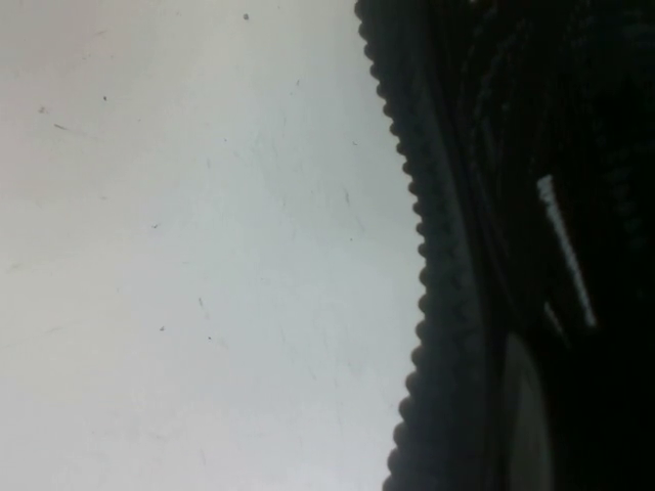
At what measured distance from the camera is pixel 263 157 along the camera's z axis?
14.34 inches

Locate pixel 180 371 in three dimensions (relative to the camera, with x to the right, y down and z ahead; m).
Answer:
(-0.075, 0.065, 0.334)

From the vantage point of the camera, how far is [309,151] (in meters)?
0.376

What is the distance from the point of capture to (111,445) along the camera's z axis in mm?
317

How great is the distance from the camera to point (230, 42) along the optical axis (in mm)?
362

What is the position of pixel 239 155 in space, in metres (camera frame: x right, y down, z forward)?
(-0.046, -0.056, 0.358)

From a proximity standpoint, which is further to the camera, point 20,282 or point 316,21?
point 316,21

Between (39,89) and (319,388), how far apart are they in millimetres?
223

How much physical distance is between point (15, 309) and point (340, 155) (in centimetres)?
20.1

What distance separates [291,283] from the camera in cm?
36.4

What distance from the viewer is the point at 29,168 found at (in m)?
0.313

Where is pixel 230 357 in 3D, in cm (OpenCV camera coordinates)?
(-4.9, 5.9, 34.6)

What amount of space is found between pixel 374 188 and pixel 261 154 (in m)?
0.076

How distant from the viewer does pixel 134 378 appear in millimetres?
324

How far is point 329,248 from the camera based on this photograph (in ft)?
1.232

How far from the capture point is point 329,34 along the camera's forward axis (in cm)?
38.9

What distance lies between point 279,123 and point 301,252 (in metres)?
0.079

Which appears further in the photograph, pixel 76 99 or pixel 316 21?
pixel 316 21

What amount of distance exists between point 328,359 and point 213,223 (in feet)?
0.347

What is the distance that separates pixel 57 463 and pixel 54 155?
0.155 m
